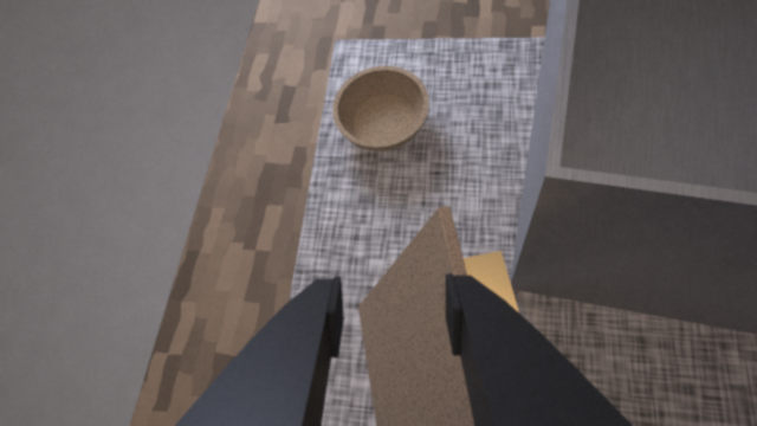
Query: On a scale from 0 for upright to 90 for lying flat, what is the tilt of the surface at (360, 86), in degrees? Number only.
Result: 21
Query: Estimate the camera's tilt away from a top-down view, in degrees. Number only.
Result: 25
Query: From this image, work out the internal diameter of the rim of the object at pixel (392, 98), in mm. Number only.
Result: 62
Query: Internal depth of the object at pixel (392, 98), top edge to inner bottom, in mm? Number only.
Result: 19
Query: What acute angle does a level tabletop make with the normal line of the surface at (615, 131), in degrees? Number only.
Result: 90
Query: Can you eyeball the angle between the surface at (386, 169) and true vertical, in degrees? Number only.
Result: 90
